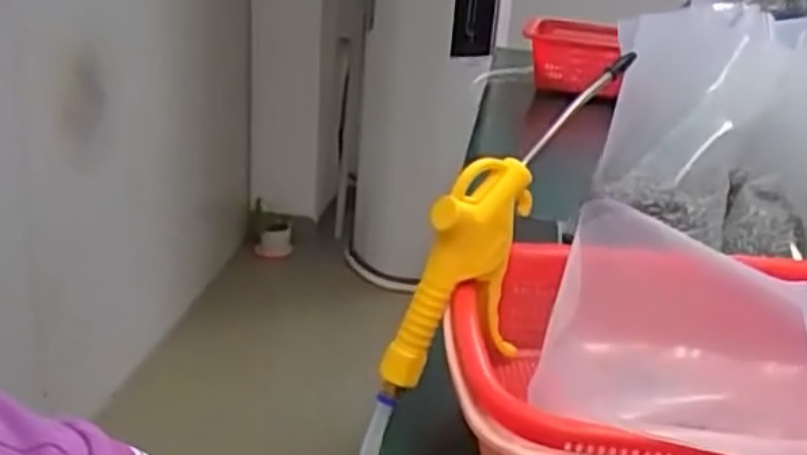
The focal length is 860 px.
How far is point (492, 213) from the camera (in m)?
0.484
